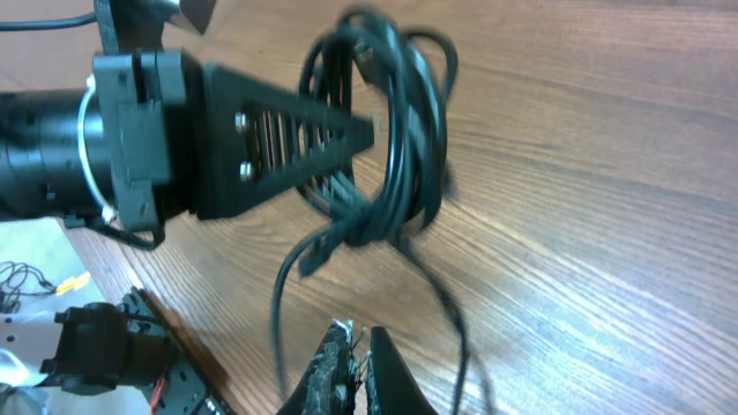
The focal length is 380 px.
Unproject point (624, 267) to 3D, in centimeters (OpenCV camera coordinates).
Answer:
(25.5, 6.0, 37.3)

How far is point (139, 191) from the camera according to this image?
128mm

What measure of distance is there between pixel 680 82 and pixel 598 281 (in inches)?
10.43

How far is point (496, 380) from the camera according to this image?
0.370m

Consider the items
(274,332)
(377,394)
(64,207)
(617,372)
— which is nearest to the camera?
(377,394)

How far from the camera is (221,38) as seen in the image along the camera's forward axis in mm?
893

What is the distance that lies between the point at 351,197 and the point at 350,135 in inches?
1.17

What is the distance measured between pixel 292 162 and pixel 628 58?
0.505 meters

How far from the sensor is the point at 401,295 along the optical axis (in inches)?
17.50

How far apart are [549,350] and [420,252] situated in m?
0.170

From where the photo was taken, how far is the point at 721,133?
0.397 meters

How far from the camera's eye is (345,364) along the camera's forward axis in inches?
2.82

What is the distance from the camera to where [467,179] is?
1.580 ft

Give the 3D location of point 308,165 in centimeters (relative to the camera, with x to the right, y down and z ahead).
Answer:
(-2.8, -1.9, 17.2)

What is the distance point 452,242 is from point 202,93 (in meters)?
0.355

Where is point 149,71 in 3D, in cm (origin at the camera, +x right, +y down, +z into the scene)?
(-7.6, -4.7, 12.7)

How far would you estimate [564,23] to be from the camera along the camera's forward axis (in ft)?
1.766

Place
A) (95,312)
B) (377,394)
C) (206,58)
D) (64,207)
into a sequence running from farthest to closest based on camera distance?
(206,58), (95,312), (64,207), (377,394)

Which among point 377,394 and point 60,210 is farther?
point 60,210

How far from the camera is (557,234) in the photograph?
1.348 feet

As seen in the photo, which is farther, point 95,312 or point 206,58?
point 206,58

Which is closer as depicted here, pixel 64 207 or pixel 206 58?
pixel 64 207

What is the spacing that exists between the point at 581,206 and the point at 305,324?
354 millimetres
